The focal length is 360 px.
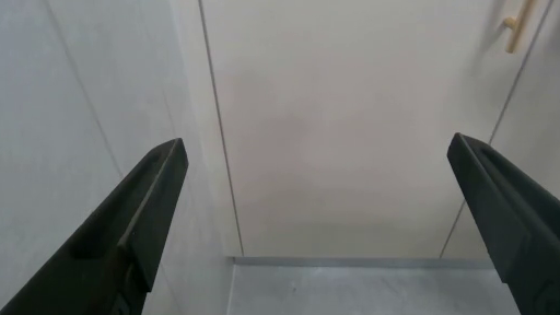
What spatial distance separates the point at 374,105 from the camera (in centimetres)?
48.5

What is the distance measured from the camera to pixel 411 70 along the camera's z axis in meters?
0.451

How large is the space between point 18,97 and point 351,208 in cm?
52.1

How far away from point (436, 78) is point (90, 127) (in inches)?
15.97

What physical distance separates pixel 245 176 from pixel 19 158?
1.324 ft

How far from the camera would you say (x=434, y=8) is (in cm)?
40.0

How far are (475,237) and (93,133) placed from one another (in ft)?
2.281

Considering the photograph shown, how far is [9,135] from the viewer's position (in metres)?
0.170

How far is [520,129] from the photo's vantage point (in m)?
0.509

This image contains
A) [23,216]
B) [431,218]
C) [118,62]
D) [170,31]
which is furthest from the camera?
[431,218]

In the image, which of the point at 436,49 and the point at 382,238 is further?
the point at 382,238

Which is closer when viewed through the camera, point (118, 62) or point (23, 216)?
point (23, 216)

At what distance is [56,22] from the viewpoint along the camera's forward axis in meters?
0.198

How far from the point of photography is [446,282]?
771 millimetres

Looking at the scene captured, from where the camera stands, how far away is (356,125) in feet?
1.658

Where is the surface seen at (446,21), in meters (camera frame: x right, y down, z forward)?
(0.196, -0.160, 0.410)

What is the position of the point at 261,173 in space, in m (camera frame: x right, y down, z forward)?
(-0.028, 0.025, 0.567)

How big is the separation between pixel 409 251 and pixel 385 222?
108 mm

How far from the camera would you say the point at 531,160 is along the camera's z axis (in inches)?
21.43

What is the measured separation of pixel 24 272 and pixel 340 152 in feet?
1.386

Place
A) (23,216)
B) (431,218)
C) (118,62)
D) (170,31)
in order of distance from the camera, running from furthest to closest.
1. (431,218)
2. (170,31)
3. (118,62)
4. (23,216)

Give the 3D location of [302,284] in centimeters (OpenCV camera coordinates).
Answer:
(5.0, 27.8, 77.4)

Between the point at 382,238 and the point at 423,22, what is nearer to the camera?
the point at 423,22
